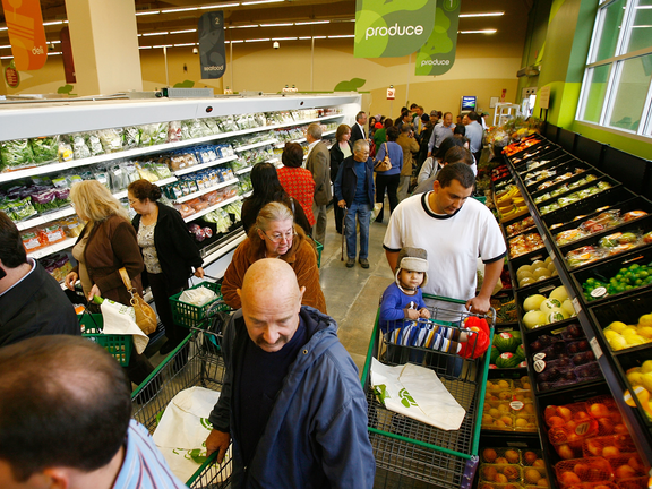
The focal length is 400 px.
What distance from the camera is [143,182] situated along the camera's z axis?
308 centimetres

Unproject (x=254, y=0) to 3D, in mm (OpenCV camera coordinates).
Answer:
(-1963, -6580, 10659)

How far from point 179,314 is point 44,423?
2321 millimetres

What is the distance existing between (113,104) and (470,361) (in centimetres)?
345

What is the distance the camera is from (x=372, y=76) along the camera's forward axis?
19108 mm

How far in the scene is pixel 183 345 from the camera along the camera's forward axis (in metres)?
2.30

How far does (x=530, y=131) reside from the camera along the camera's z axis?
851 cm

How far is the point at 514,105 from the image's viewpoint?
12.1 m

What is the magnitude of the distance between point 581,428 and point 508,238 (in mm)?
2816

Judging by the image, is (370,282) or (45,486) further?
(370,282)

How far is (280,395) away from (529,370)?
1.96m

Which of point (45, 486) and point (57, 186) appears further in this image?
point (57, 186)

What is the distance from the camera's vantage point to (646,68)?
5343mm

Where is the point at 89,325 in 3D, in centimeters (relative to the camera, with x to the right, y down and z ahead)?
(-156, 54, 251)

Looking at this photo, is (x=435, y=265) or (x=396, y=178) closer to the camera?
(x=435, y=265)

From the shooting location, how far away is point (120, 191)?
12.0 feet

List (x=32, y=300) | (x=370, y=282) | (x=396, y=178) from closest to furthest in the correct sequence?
1. (x=32, y=300)
2. (x=370, y=282)
3. (x=396, y=178)

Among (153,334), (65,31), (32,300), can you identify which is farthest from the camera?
(65,31)

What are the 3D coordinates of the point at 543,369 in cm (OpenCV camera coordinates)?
(132, 76, 258)

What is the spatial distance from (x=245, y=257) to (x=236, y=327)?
0.85 metres

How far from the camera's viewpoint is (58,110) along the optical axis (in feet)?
9.00

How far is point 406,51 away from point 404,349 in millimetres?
3355

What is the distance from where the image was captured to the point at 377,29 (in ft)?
15.0
